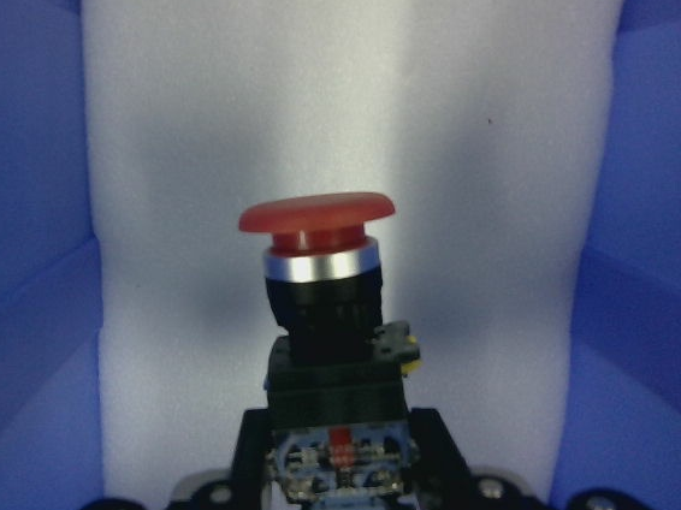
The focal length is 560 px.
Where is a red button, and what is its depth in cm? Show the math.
Position in the image: (313, 224)
Opposite edges: (246, 230), (379, 218)
Size in the image = √((379 − 246)² + (230 − 218)²) = 134 px
Physical size ≈ 3.4 cm
Distance from the camera = focal length × physical size ÷ size in the image = 560 × 3.4 ÷ 134 = 14.2 cm
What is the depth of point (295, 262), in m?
0.136
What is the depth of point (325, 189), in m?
0.193
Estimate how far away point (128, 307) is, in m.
0.198
